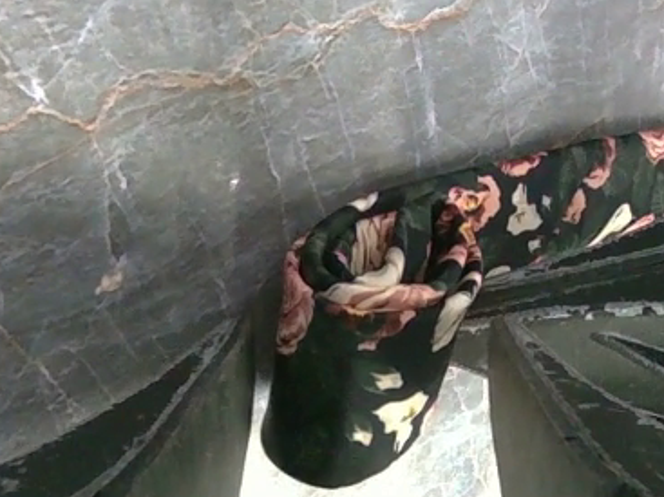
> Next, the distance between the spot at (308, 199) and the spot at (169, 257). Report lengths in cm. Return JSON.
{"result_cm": 3.2}
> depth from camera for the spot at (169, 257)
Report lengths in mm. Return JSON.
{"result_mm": 139}
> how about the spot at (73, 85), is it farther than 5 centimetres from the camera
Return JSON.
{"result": true}
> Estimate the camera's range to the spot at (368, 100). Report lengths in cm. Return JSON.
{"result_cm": 16.1}
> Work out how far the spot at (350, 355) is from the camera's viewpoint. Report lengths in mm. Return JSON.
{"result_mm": 135}
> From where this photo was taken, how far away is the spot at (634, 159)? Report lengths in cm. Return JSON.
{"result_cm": 22.2}
